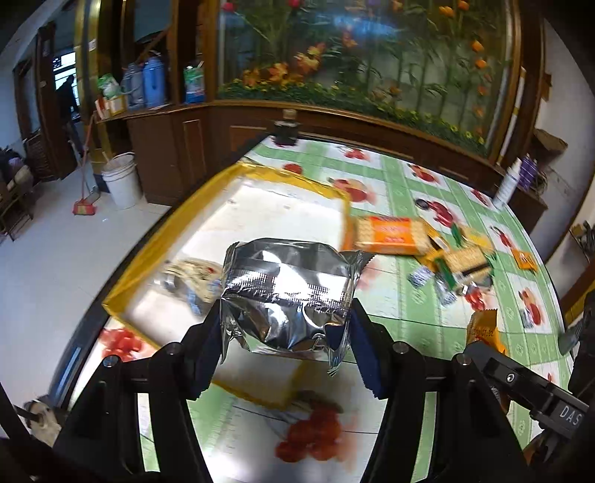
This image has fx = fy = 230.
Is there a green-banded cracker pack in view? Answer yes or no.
yes
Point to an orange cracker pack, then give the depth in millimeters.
x=391, y=235, 279 mm
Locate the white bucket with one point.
x=121, y=180
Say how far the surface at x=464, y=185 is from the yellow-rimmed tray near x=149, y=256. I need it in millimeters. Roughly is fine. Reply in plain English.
Measured in 3D, the distance from the surface at x=464, y=185 to the yellow-rimmed tray near x=149, y=256 is 772 mm.
